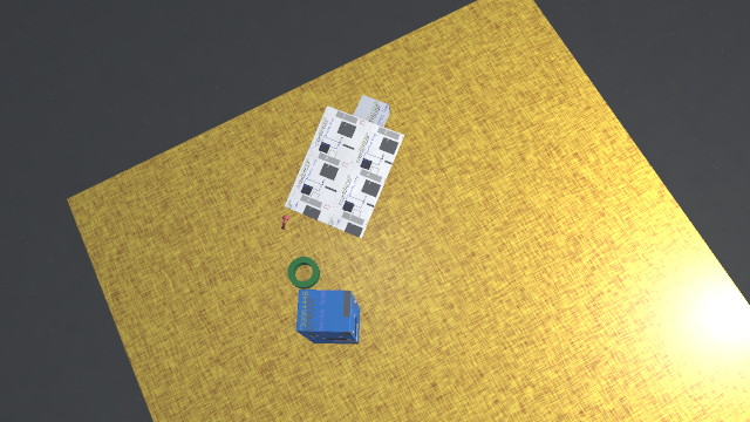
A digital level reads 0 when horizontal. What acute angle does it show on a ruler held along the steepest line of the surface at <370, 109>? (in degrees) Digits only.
0

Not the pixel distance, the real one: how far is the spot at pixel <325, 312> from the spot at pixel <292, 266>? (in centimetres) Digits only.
20.2

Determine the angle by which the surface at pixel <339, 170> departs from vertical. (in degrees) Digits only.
79

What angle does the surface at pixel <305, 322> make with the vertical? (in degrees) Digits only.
90

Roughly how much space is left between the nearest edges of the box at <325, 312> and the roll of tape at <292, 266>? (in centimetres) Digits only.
3.5

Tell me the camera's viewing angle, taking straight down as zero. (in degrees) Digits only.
17

